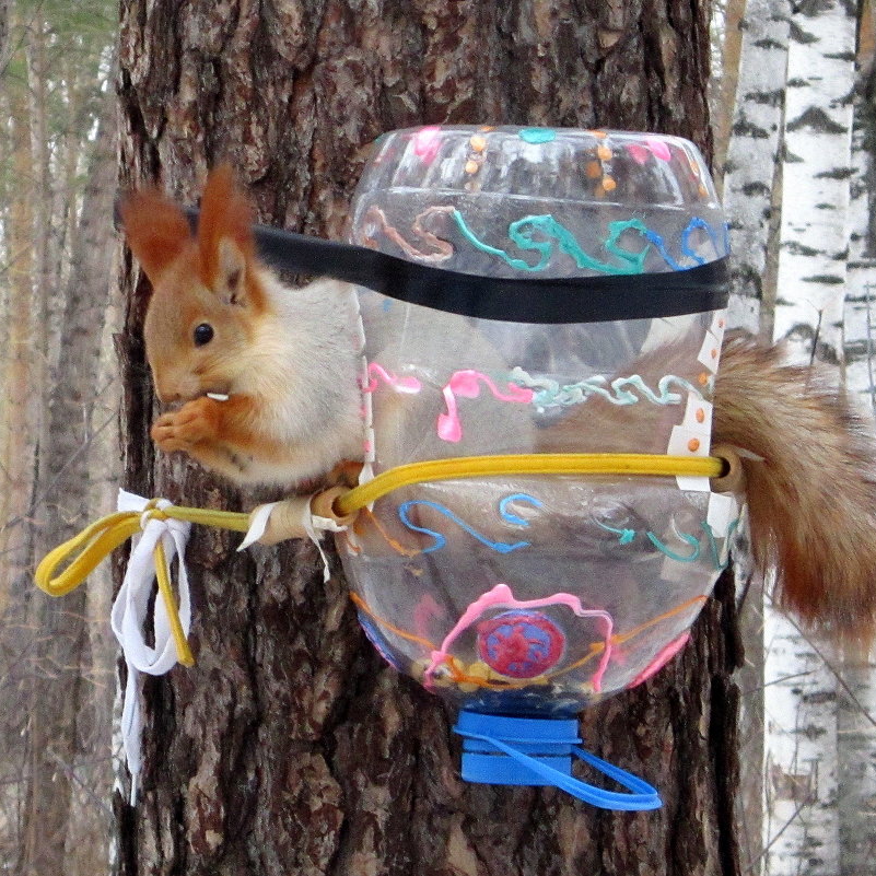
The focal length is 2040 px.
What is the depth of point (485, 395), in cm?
91.5
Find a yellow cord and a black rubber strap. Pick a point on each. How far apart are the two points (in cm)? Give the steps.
Yellow cord: at (341, 503), depth ~ 93.9 cm
Black rubber strap: at (498, 289), depth ~ 90.3 cm
Offset in the image plane ~ 12.0 cm
Depth offset = 93.9 - 90.3 = 3.6 cm
Distance = sqrt(offset in the image plane**2 + depth offset**2) = sqrt(12.0**2 + 3.6**2) = 12.5 cm
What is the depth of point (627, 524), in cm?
91.9
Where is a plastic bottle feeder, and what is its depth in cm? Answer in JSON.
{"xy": [522, 384], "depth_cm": 91.5}
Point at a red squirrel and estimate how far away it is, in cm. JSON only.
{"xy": [313, 408], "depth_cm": 93.9}
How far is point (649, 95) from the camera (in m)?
1.07
